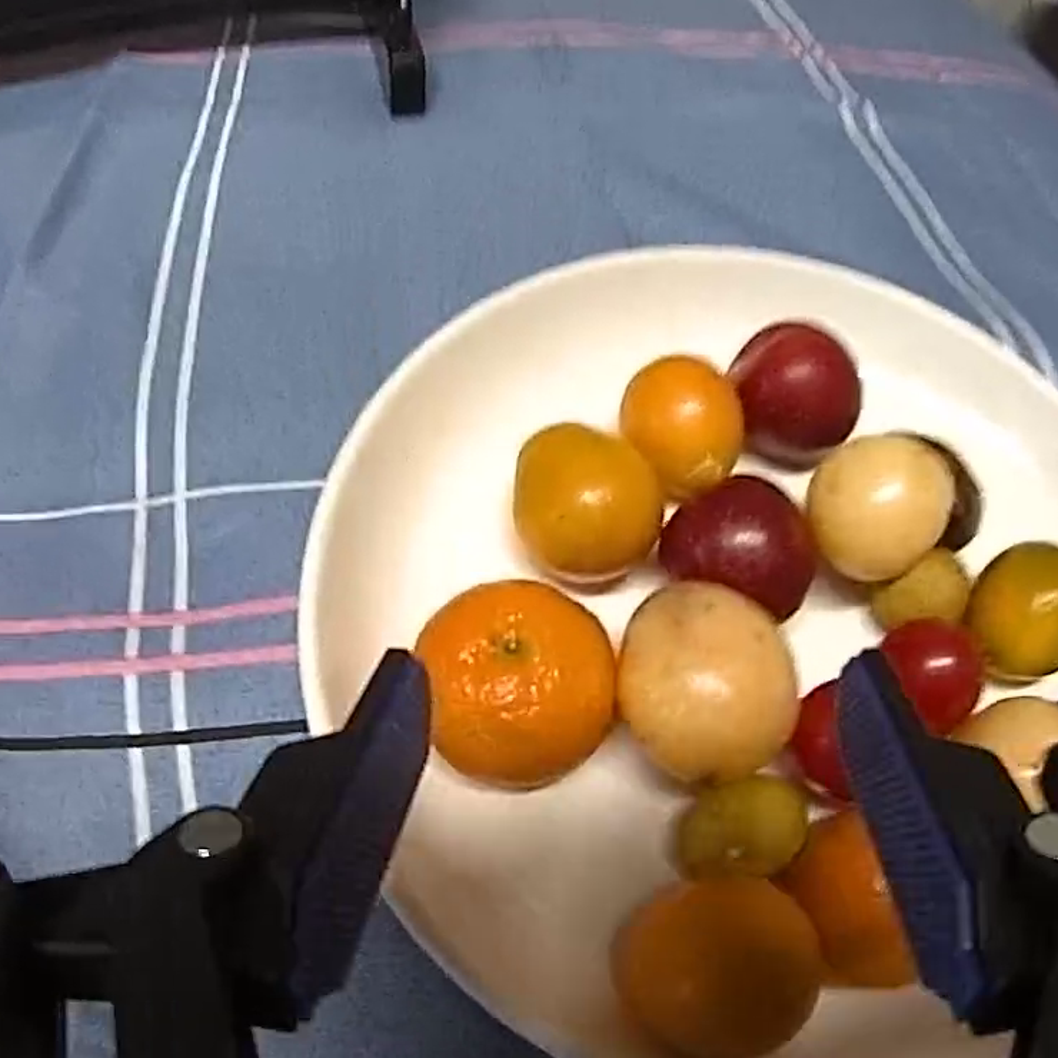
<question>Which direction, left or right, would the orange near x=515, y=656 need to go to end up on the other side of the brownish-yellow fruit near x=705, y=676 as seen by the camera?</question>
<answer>right</answer>
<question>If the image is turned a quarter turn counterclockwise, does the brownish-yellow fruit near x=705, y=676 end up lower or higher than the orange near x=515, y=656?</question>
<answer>higher</answer>
